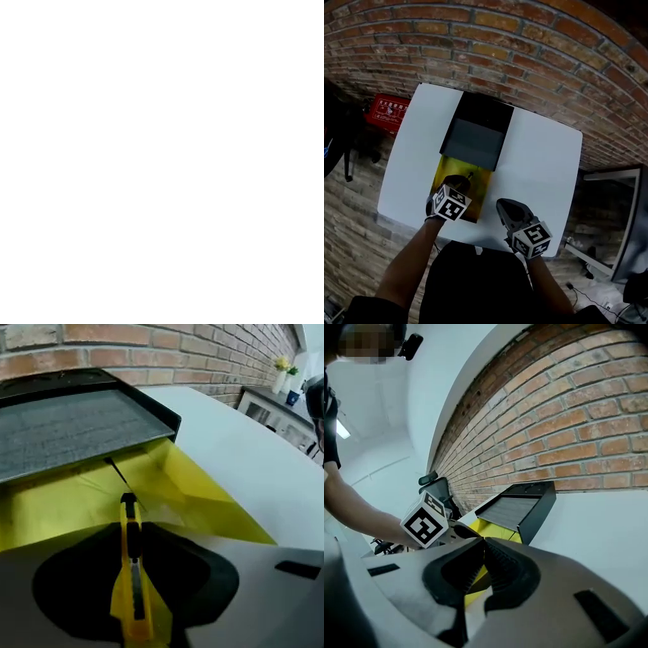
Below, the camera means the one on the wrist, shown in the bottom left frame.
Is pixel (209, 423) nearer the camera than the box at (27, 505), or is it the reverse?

The box at (27, 505).

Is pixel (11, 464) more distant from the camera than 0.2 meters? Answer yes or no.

No.

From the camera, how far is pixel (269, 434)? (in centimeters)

Approximately 36.4 centimeters.

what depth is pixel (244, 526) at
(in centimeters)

Approximately 13.8 centimeters.

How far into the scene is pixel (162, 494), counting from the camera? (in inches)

Approximately 6.6 inches.

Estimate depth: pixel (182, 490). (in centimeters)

Approximately 17.3 centimeters.

